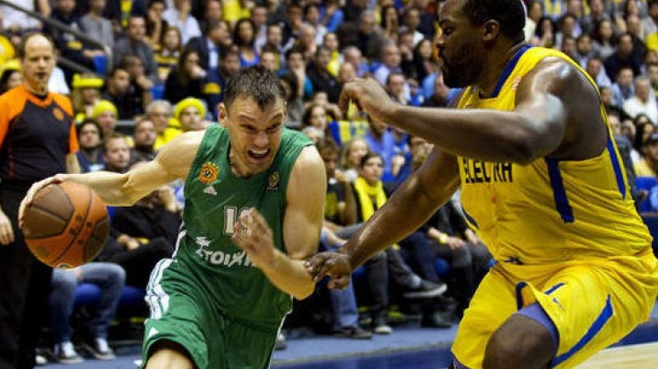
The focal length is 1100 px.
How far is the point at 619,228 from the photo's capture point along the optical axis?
3582mm

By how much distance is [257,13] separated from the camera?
12069 mm

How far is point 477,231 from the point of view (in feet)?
12.8

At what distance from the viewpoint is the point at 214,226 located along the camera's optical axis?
4092mm

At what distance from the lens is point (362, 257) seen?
148 inches

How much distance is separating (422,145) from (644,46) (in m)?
7.90

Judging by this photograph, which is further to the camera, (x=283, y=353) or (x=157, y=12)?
(x=157, y=12)

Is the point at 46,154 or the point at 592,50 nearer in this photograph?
the point at 46,154

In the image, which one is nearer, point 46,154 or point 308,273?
point 308,273

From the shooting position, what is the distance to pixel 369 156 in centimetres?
883

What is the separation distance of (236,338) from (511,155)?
1.58 meters

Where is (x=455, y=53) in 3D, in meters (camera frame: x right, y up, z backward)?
(0.41, 0.42, -3.53)

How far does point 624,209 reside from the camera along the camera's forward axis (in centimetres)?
361

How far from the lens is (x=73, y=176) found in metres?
4.33

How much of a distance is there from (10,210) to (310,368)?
227 centimetres

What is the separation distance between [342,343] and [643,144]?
5.57 meters

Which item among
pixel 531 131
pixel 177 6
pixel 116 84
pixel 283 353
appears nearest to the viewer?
pixel 531 131

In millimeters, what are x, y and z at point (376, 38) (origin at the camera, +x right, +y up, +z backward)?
(564, 1744, -13123)

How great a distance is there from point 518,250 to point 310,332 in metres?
5.16

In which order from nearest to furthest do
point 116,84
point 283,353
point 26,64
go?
point 26,64 < point 283,353 < point 116,84

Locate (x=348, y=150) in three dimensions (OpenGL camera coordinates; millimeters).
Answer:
(166, 284, -9171)

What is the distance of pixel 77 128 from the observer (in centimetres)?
835

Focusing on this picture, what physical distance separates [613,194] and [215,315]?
1511 mm
